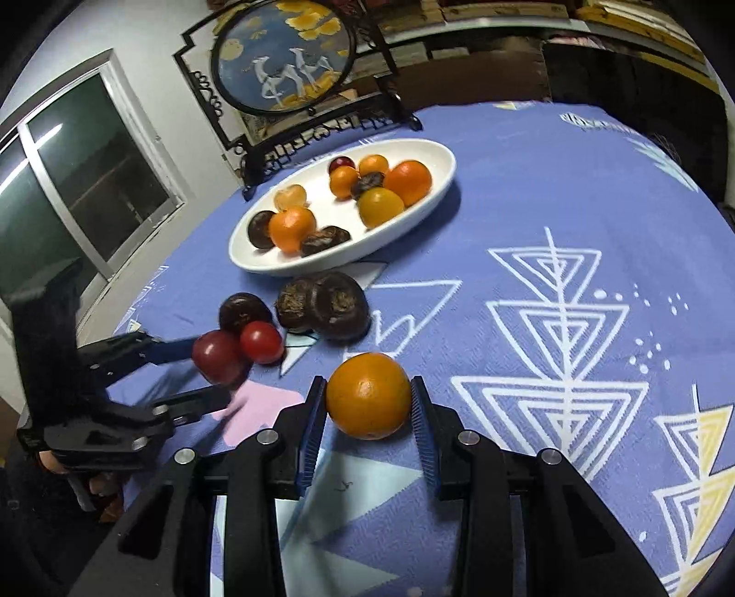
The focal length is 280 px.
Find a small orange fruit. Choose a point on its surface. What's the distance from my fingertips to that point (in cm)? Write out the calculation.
Where the fingertips would meet: pixel (372, 390), depth ~ 12.9 cm
Small orange fruit: pixel (368, 395), depth ~ 10.7 cm
Forward = object depth - fingertip depth = 10.7 - 12.9 = -2.2 cm
Right of the fingertips ~ -0.2 cm
Down from the fingertips ~ -0.5 cm
Straight-line distance = sqrt(forward**2 + right**2 + down**2) = sqrt((-2.2)**2 + (-0.2)**2 + (-0.5)**2) = 2.3 cm
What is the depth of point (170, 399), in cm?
12.9
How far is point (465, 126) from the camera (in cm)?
40.5
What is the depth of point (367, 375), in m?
0.11
